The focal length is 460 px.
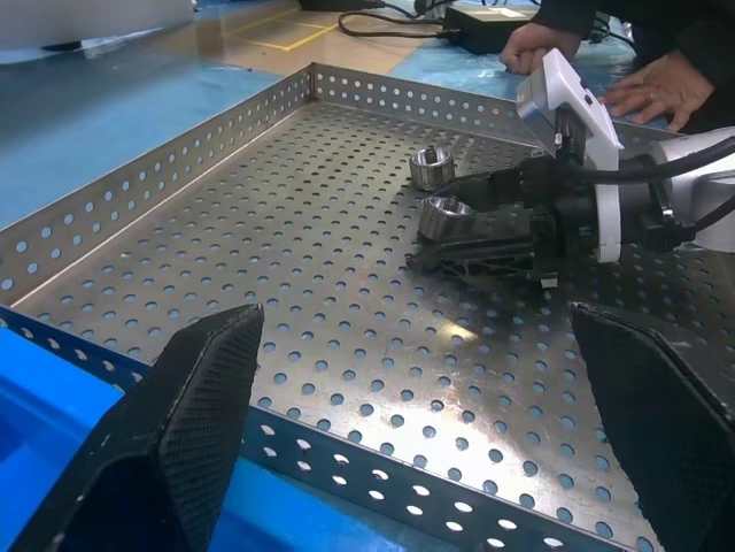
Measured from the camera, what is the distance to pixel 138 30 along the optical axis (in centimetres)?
65.7

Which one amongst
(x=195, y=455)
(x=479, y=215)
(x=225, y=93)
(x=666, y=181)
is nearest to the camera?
(x=195, y=455)

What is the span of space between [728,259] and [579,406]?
0.641 ft

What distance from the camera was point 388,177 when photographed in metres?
0.38

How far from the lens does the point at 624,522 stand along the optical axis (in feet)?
0.57

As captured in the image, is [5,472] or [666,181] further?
[666,181]

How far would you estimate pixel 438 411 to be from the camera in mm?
213

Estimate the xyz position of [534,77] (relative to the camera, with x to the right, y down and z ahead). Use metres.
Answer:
(0.090, -0.110, 0.239)

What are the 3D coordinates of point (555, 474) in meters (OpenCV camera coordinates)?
(0.079, 0.081, 0.188)

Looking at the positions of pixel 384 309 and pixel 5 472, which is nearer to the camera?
pixel 5 472

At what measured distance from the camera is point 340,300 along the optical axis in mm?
269

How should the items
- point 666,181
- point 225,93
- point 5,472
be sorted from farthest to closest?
1. point 225,93
2. point 666,181
3. point 5,472

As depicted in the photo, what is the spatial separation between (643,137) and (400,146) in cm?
23.2

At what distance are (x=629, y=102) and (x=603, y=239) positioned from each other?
0.40m

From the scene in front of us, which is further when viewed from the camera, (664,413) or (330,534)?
(330,534)

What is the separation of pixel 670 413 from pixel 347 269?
234mm

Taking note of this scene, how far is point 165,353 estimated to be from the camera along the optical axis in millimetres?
74

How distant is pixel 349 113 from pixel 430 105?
0.284ft

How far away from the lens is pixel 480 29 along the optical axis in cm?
68.6

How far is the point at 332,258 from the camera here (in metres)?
0.30

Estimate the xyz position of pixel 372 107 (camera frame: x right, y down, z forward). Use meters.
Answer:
(0.006, -0.192, 0.494)

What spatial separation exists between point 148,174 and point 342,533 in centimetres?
29.8

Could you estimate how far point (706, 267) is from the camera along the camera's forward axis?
0.30m
